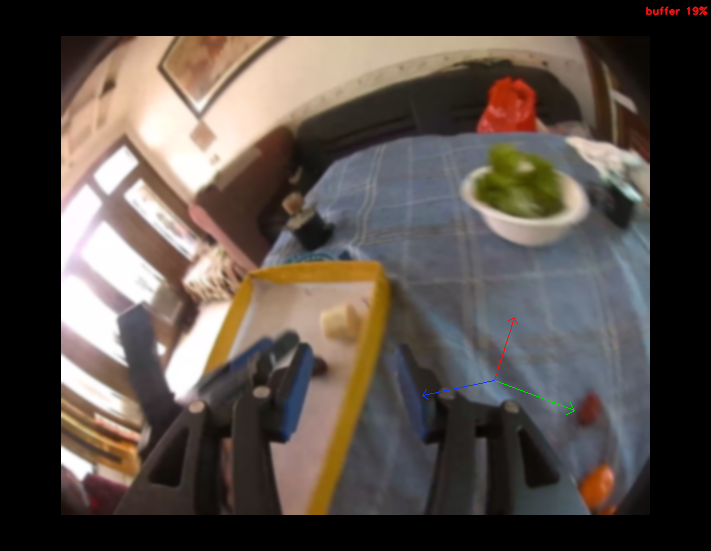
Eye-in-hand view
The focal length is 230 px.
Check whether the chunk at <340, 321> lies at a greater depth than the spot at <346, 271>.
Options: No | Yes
No
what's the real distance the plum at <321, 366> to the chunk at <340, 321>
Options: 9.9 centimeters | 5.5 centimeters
5.5 centimeters
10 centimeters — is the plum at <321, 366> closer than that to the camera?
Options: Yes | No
No
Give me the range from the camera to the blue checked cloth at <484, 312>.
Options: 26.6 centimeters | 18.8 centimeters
18.8 centimeters
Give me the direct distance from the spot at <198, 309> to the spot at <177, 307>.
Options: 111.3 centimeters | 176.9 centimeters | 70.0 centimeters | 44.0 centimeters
44.0 centimeters
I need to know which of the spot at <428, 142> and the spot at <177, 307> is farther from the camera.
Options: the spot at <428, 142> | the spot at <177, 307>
the spot at <177, 307>
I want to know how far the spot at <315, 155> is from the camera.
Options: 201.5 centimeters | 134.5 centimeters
134.5 centimeters
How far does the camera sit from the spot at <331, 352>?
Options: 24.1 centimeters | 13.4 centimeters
24.1 centimeters
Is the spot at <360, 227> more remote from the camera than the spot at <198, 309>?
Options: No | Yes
No
